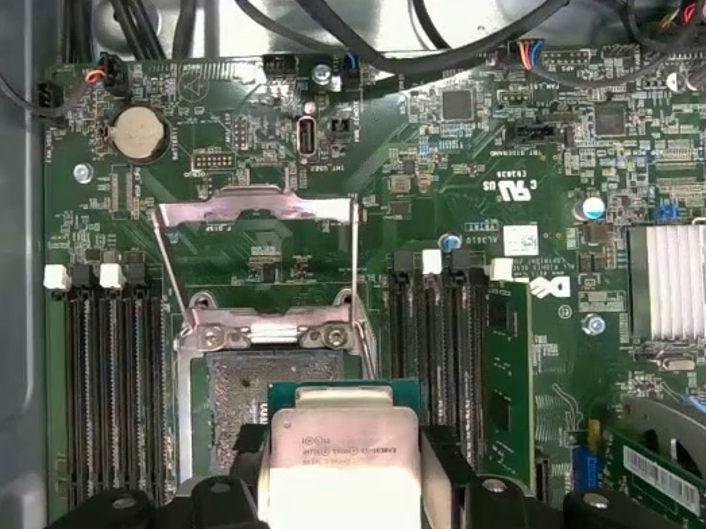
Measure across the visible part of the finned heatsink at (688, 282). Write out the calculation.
True size ≈ 4.2 cm
Endpoints: (688, 226), (688, 339)
Size in pixels = 339 − 226 = 113 px
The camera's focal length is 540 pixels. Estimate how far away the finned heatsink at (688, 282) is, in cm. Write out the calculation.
Depth = focal length × true size ÷ size in pixels = 540 × 4.2 ÷ 113 = 20.1 cm
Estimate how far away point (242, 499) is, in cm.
10.3
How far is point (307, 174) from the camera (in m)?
0.207
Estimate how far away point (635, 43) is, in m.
0.213
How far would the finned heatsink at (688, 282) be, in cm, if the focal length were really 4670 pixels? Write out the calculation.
Depth = focal length × true size ÷ size in pixels = 4670 × 4.2 ÷ 113 = 173.6 cm
